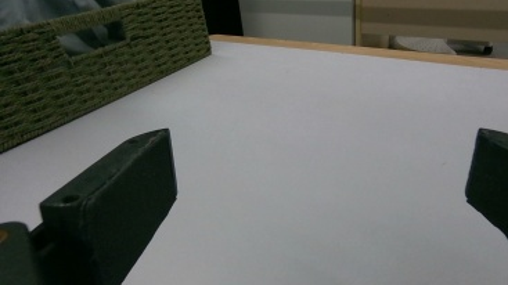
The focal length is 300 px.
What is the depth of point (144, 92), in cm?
44.2
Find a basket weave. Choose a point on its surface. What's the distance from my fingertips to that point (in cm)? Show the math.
Where the fingertips would meet: pixel (316, 136), depth ≈ 11.2 cm
Basket weave: pixel (57, 86), depth ≈ 36.3 cm
Ahead = object depth - fingertip depth = 36.3 - 11.2 = 25.1 cm
Right of the fingertips ≈ -29.5 cm
Down from the fingertips ≈ -4.6 cm
Total distance = √(ahead² + right² + down²) = √(25.1² + (-29.5)² + (-4.6)²) = 39.0 cm
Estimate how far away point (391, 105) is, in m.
0.337
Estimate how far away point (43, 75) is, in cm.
35.0
